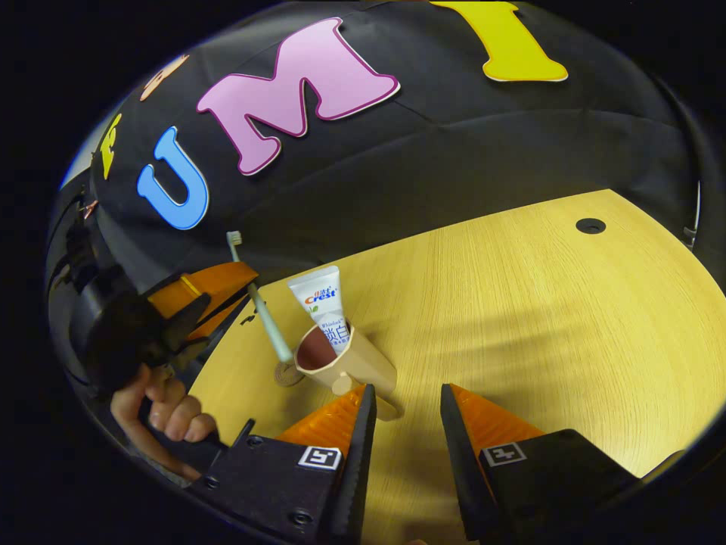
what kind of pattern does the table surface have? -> light wood grain
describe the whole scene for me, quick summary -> A gripper with orange fingers faces a light wooden table where a cup holds a Crest toothpaste tube. On the left, a second orange-fingered gripper, with a person's hand by it, is holding a toothbrush at the cup. Behind the table is a black cloth backdrop with big colorful letters on it.
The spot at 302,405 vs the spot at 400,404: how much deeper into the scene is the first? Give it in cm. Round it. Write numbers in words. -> Eight centimetres
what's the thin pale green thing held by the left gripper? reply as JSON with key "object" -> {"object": "toothbrush"}
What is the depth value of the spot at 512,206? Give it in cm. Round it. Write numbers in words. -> Forty-one centimetres
